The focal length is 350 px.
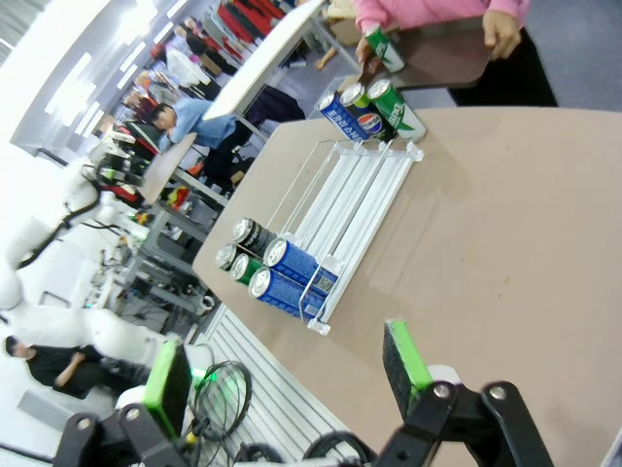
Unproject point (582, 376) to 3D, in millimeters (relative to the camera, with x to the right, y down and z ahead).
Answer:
(305, 145, 286)

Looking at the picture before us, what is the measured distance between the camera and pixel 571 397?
0.937ft

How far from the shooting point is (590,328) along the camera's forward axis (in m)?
0.298

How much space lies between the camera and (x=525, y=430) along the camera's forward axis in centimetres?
7.3

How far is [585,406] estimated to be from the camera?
0.877ft

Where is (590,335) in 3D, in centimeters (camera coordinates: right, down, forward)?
(31.9, 10.1, 29.6)

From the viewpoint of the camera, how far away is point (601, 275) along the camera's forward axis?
12.07 inches

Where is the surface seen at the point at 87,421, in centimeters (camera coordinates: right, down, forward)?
(-6.2, 5.0, 7.8)

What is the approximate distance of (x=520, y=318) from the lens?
14.55 inches

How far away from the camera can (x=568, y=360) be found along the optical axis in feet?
1.003

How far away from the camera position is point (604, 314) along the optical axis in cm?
29.1

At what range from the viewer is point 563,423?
279 millimetres
